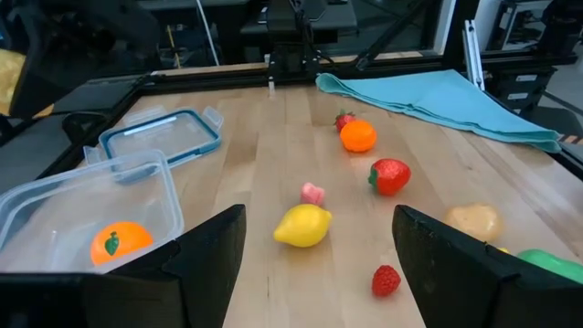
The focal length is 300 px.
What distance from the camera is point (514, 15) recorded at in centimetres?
287.9

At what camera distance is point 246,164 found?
0.442 meters

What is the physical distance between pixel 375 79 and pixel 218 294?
2.096 ft

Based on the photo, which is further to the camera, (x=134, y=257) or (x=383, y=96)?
(x=383, y=96)

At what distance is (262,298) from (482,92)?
21.85 inches

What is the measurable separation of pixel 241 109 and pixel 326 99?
0.573ft

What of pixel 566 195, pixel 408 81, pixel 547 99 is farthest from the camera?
pixel 547 99

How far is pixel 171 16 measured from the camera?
0.929 metres

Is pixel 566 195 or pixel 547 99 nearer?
pixel 566 195

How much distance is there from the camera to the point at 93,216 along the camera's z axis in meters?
0.372

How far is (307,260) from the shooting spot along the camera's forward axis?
0.301 m

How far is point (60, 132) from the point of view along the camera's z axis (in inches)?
93.89

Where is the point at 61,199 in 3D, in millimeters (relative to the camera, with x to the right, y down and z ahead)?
(-314, 49, 403)

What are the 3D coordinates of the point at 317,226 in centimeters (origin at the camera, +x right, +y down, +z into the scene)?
(2.6, 6.2, 29.6)

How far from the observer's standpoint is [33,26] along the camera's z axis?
0.202m

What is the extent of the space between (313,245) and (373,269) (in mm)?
63

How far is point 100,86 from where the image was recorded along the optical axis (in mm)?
3187

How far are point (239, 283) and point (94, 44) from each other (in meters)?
0.236

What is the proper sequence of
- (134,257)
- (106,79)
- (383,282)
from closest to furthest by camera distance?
(134,257)
(383,282)
(106,79)

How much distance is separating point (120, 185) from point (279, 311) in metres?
0.301

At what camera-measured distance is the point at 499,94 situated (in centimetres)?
70.4

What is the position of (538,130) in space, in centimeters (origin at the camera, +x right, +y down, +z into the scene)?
(36.1, -4.9, 42.4)

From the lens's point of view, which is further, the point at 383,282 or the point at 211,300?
the point at 383,282
